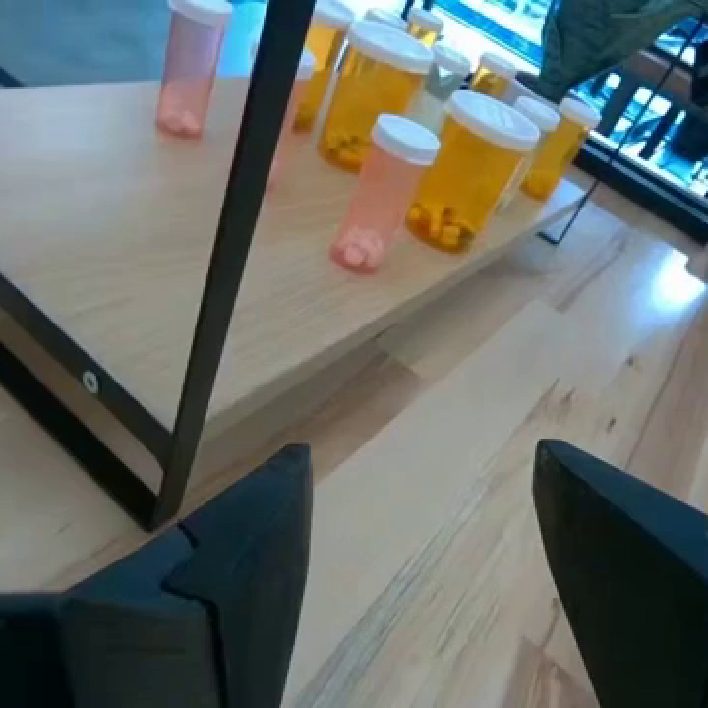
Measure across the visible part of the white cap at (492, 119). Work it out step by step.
Physical size ≈ 4.3 cm
Opposite edges: (453, 96), (534, 145)
Size in pixels = √((534 − 453)² + (145 − 96)²) = 95 px
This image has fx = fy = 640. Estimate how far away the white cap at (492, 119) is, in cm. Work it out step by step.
Distance from the camera = focal length × physical size / size in pixels = 640 × 4.3 / 95 = 29.0 cm
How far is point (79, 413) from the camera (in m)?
0.222
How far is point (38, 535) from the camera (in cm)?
18.9
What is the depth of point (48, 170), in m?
0.247
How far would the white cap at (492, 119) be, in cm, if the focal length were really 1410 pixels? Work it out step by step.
Distance from the camera = focal length × physical size / size in pixels = 1410 × 4.3 / 95 = 63.8 cm
